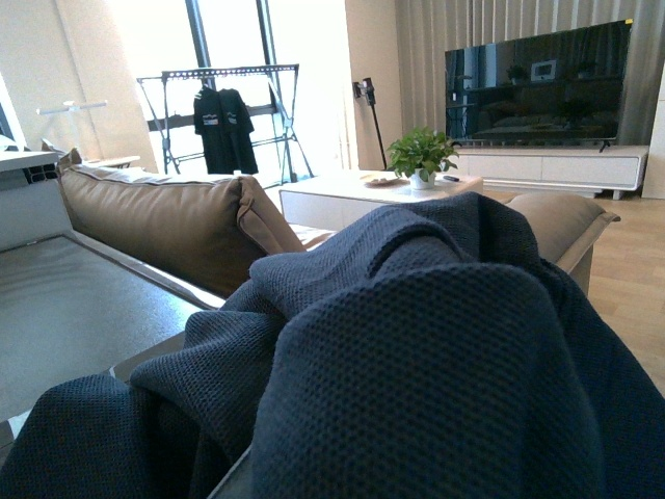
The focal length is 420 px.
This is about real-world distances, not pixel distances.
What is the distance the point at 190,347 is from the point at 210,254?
0.621 m

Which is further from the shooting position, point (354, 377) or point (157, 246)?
point (157, 246)

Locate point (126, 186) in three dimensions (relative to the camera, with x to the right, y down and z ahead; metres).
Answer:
(-0.441, -0.147, 0.882)

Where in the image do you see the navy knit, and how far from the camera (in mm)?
(416, 364), 58 mm

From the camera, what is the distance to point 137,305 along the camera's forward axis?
373 millimetres

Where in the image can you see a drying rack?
(231, 72)

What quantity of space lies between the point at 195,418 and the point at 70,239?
650 millimetres

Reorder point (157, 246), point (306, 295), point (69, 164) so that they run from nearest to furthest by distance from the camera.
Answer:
point (306, 295)
point (157, 246)
point (69, 164)

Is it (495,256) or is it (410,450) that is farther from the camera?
(495,256)

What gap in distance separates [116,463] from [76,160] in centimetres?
133.8

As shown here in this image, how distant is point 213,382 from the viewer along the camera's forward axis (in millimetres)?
79

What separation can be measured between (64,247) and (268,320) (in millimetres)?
612

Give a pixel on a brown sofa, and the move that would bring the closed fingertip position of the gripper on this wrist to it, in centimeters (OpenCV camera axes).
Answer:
(166,224), offset (-30.1, -7.3, 62.5)

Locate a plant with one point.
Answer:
(422, 156)

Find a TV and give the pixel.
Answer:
[535,84]

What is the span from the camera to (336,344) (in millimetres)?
61

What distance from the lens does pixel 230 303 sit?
103mm

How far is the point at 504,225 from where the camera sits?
0.098 metres

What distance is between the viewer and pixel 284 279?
8.4 cm

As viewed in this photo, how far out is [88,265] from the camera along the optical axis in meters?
0.499

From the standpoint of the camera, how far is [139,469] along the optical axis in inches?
3.12

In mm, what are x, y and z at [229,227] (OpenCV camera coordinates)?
(-162, -44, 653)
